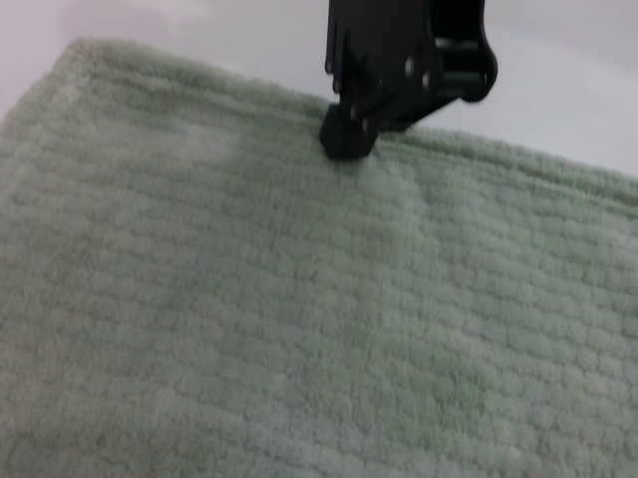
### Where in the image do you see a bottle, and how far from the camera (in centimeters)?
not found

